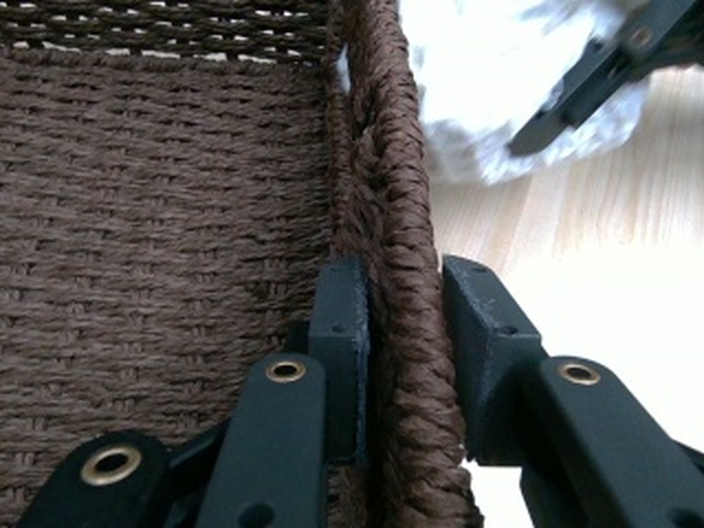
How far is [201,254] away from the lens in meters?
0.215

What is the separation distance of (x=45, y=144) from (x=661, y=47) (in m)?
0.264

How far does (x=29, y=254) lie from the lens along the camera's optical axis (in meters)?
0.209

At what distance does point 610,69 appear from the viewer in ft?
0.491

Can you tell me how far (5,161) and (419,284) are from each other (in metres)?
0.235

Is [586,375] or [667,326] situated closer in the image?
[586,375]

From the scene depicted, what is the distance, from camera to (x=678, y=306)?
226 mm

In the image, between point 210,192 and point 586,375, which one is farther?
point 210,192

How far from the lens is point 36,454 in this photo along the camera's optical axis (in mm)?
170

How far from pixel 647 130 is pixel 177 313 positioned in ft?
0.953

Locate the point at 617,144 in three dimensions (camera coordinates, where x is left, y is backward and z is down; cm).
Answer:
(-9.8, -17.4, -4.4)

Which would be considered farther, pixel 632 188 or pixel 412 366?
pixel 632 188

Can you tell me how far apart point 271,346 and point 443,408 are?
0.419 ft

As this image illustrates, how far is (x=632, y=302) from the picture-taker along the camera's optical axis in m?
0.225

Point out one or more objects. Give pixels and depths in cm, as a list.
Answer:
- cloth (478, 89): 15.3 cm

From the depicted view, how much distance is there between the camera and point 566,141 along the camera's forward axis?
0.165 metres

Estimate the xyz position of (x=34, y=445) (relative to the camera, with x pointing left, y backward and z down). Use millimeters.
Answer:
(114, -171, 65)

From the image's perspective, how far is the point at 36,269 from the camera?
0.205 m
